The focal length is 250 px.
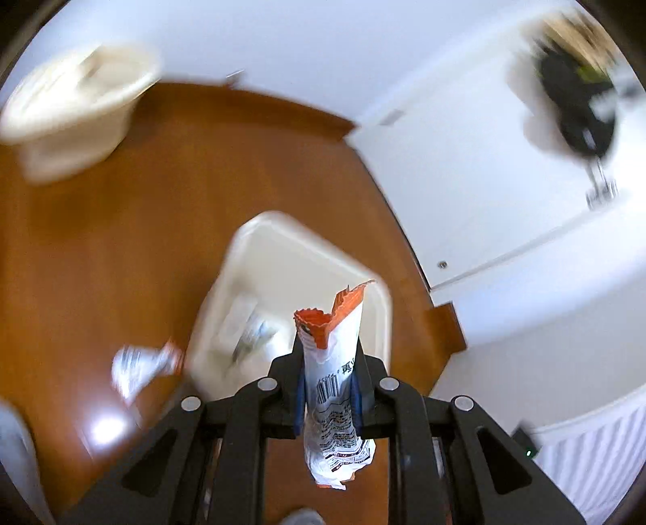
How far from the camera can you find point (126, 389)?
28.1 centimetres

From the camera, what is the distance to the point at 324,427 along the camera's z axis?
0.084 meters

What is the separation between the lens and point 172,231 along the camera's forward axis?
44.3cm

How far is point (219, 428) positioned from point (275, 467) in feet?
1.655

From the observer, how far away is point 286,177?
29.38 inches

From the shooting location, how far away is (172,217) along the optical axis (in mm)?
452

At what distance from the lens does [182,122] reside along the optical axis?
0.541 m

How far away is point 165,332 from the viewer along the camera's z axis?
36.8 centimetres

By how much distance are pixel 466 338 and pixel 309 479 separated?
1015 millimetres

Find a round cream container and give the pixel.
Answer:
[77,109]

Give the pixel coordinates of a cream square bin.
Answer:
(259, 230)

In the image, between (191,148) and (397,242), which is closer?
(191,148)

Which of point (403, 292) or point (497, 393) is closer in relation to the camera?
point (497, 393)

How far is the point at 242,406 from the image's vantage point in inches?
2.58

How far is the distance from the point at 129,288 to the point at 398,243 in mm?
996

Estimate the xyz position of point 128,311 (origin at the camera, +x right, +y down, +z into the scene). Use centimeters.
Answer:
(-34.5, 6.9, 33.6)

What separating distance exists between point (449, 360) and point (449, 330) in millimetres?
156

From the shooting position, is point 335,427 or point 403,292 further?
point 403,292

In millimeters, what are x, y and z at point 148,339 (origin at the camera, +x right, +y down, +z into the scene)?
(-304, 118, 343)
